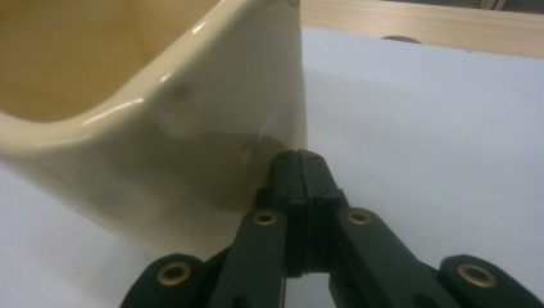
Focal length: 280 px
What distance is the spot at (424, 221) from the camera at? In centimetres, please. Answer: 13.8 cm
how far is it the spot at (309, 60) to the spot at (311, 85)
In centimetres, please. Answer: 2.9 cm
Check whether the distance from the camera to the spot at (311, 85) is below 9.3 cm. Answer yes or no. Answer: no
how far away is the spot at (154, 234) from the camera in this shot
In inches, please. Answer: 3.4 in
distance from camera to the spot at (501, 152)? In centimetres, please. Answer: 15.4 cm
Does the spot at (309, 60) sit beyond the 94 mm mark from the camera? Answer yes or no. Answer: yes
